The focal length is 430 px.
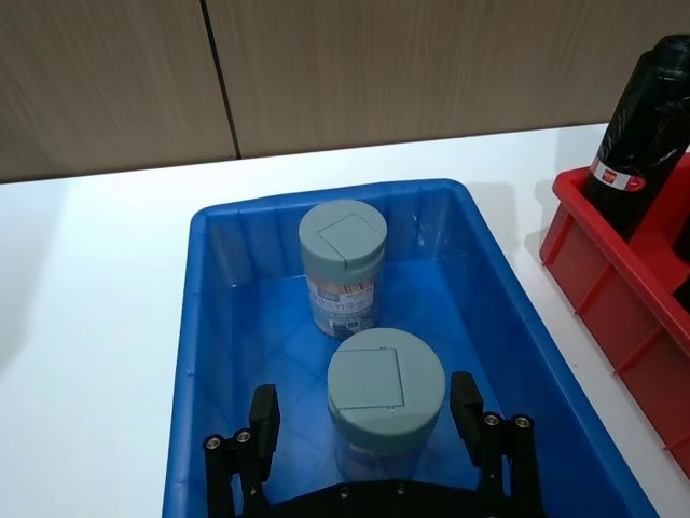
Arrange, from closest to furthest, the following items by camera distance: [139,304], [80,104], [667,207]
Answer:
[139,304] < [667,207] < [80,104]

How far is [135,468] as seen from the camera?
0.228 metres

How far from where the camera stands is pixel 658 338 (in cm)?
22.6

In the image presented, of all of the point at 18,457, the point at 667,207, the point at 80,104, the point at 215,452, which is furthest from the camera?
the point at 80,104

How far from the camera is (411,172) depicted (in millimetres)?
405

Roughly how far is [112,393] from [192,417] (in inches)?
4.65

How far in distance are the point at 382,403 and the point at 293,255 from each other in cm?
15.1

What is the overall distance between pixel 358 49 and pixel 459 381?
300 millimetres

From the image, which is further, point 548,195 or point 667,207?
point 548,195

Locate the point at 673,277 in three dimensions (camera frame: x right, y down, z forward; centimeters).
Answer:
(24.3, 1.8, 31.2)

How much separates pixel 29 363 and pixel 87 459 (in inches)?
3.25

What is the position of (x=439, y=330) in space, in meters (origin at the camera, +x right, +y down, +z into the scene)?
(0.062, 0.051, 0.282)

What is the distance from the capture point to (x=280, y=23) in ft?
1.101

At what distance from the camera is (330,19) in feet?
1.118

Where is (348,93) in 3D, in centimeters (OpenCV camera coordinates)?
(0.2, -14.7, 39.0)

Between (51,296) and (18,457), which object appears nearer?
(18,457)

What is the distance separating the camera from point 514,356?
8.63 inches

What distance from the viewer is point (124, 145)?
0.383 metres

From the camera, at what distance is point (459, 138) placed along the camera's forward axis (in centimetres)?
44.5

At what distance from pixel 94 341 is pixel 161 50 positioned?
0.226m

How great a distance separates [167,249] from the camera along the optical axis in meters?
0.335

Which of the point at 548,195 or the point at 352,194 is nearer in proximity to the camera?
the point at 352,194

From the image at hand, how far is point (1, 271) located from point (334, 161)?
11.24 inches
